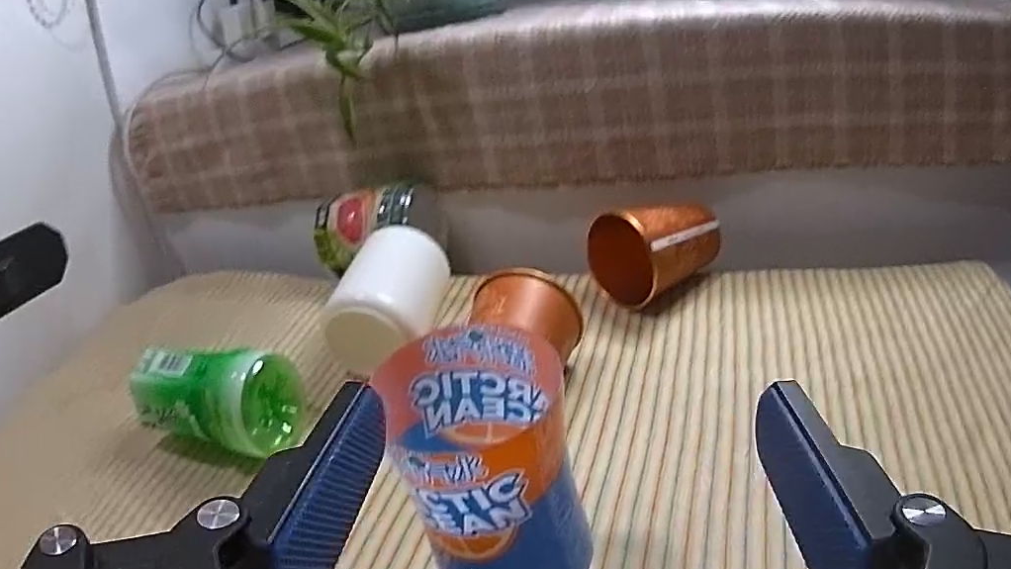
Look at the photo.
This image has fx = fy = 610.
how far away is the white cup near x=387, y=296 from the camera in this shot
36.8cm

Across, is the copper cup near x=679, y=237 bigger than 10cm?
no

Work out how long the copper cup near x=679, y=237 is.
9.8cm

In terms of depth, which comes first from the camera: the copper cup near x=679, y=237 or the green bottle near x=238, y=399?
the green bottle

